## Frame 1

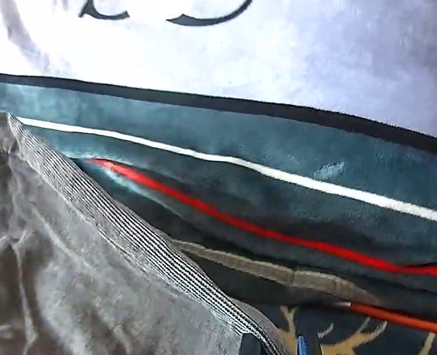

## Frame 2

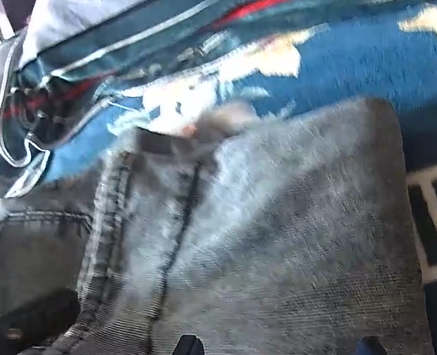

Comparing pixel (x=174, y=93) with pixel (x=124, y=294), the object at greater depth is pixel (x=174, y=93).
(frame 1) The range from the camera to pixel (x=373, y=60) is 0.240 m.
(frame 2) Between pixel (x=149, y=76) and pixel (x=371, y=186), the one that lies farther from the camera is pixel (x=149, y=76).
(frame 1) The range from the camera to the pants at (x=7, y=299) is 0.201 m.
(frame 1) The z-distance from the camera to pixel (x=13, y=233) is 0.234 m.
